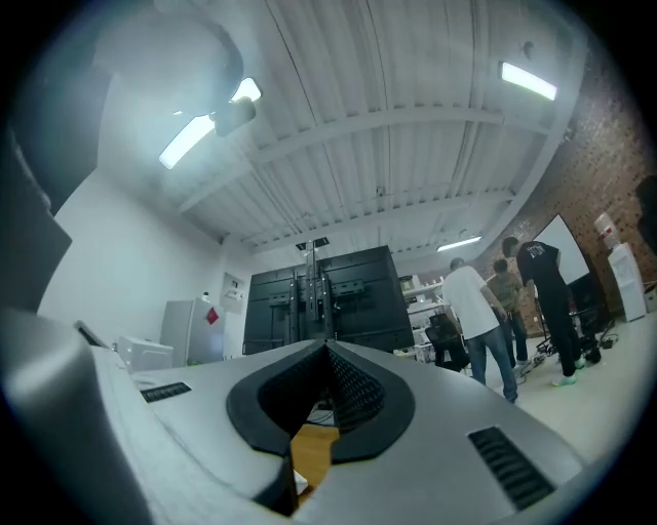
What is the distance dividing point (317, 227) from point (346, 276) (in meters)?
1.934

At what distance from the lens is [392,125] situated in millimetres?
1361

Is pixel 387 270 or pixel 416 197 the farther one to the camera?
pixel 416 197

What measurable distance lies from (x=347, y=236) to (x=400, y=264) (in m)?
2.014

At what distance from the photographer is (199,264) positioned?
6.703ft

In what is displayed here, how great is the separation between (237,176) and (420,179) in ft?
8.476

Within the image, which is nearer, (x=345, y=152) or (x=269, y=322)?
(x=269, y=322)

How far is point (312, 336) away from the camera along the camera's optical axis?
944 mm

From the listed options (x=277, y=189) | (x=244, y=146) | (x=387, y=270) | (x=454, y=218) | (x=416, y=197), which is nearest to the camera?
(x=387, y=270)

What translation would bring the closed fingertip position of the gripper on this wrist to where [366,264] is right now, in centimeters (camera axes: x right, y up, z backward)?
(29.4, 5.0, -101.0)

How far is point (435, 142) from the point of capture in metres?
1.485

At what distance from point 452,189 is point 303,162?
2576mm

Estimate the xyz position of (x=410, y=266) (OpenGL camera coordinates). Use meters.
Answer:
(2.328, -0.071, -4.092)

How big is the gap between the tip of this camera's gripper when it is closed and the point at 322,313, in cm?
92.1

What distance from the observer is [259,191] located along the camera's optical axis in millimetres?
2038

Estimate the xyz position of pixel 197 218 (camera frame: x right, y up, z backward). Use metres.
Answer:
(-2.247, 0.774, -2.166)

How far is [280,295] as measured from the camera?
3.568 ft

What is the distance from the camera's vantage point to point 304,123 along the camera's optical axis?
4.347 ft

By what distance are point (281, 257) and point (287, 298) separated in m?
2.696

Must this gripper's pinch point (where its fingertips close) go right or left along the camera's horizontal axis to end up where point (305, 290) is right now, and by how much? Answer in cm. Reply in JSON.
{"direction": "left", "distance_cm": 14.7}

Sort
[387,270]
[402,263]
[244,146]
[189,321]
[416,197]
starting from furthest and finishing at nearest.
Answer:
1. [402,263]
2. [416,197]
3. [244,146]
4. [189,321]
5. [387,270]

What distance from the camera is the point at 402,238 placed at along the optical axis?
3.437m

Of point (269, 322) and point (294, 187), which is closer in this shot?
point (269, 322)

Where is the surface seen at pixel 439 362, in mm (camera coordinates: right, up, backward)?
(1668, -1475, -1781)

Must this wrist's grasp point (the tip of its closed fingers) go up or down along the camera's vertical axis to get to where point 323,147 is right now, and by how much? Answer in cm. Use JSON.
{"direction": "up", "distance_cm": 144.3}

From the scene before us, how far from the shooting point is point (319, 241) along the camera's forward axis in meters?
1.236

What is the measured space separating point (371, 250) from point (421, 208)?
81.35 inches
